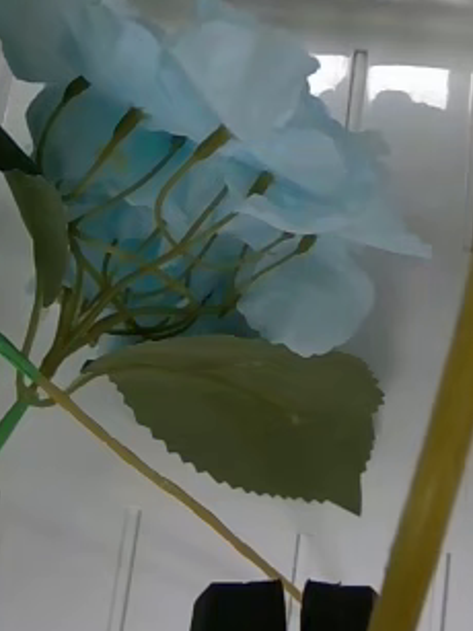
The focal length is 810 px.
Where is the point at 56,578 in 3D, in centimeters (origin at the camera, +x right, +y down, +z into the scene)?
(-6.1, 8.9, 29.6)

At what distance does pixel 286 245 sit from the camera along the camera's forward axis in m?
0.226

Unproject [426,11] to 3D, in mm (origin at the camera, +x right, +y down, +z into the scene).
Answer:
(73, -118, 295)

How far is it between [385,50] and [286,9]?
0.042 m

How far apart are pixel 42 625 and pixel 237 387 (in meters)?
0.105

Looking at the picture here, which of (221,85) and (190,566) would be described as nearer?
(221,85)

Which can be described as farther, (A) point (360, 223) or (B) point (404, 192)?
(B) point (404, 192)

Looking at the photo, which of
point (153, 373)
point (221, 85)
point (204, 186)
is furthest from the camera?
point (153, 373)

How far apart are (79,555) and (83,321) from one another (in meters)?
0.100

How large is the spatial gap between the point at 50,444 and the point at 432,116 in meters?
0.184

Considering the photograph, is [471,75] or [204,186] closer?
[204,186]

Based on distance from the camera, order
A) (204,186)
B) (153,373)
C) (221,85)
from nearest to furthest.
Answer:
(221,85) < (204,186) < (153,373)

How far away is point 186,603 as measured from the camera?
0.291m

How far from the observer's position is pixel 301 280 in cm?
22.9

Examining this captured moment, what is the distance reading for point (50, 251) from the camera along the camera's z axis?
212mm

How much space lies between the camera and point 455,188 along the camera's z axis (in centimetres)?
29.0

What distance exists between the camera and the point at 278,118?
0.177 metres

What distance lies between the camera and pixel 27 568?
0.297 meters

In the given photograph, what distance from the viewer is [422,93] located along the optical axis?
29.5cm

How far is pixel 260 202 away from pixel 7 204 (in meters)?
0.144

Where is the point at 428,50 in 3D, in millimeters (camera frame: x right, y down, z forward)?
(74, -102, 296)

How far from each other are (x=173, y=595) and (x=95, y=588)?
2.7cm

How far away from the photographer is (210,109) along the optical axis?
0.175 meters
